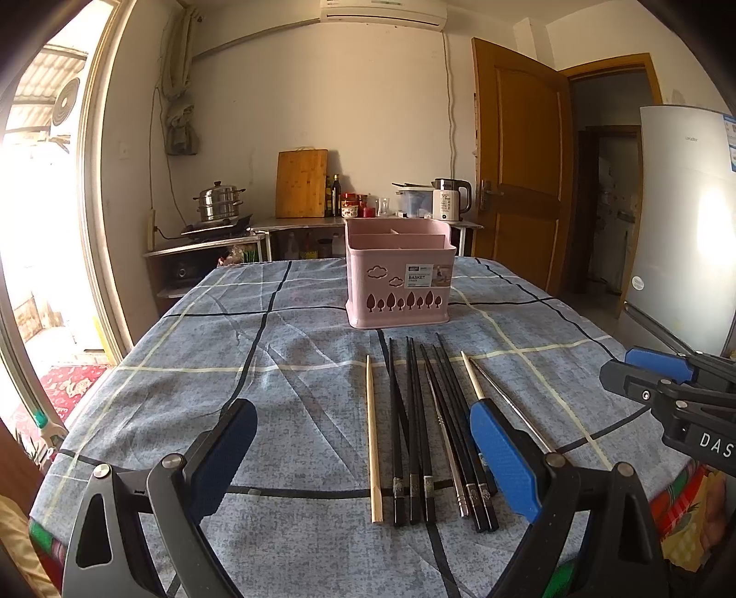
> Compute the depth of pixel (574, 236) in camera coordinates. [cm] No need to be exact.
Roughly 237 cm.
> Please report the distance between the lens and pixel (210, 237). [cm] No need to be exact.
That's 126 cm.
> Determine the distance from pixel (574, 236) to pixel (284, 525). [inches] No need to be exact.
I get 134 in.
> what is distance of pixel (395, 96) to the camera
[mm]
Roughly 1388 mm from the viewpoint.
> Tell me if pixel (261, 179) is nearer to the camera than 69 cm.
No
